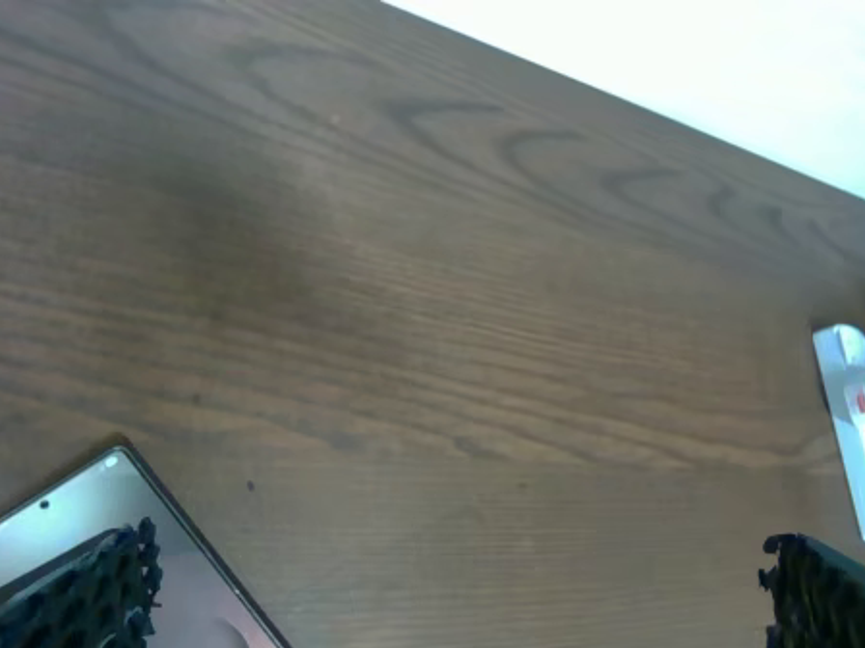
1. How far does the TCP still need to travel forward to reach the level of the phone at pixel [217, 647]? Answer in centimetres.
13 centimetres ahead.
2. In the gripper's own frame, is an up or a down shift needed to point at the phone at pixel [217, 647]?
It's down.
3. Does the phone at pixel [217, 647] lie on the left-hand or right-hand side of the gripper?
It's left for the phone at pixel [217, 647].
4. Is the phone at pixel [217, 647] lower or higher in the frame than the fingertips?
In the frame, the phone at pixel [217, 647] appears lower than the fingertips.
